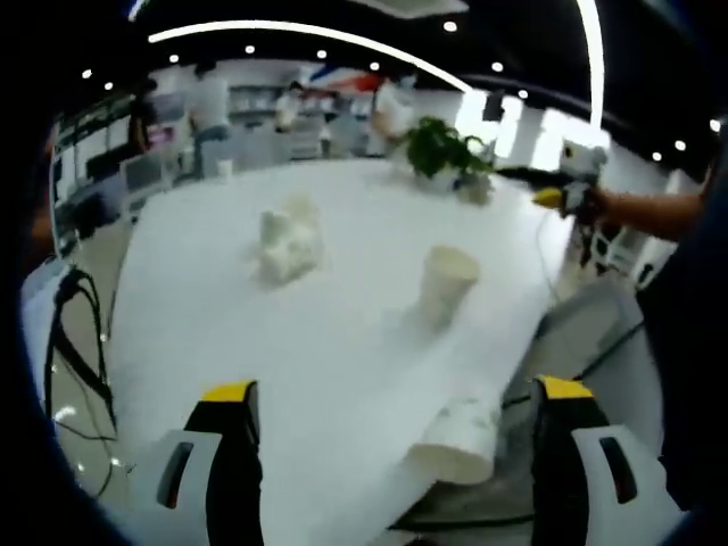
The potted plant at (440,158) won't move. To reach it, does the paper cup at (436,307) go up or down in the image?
Up
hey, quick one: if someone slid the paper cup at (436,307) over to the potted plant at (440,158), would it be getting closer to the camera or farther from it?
Farther
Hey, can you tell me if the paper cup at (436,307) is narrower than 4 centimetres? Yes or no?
No
